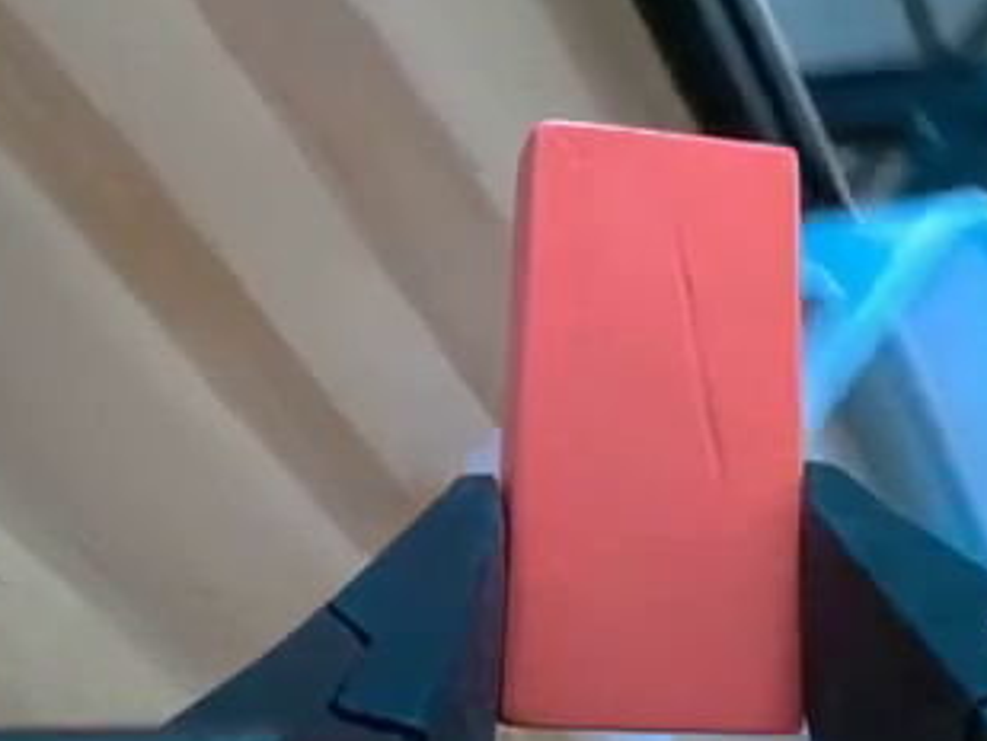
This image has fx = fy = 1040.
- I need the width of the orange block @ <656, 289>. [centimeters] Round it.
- 3 cm
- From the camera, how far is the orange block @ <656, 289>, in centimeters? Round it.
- 10 cm
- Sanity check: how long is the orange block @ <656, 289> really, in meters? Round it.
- 0.06 m
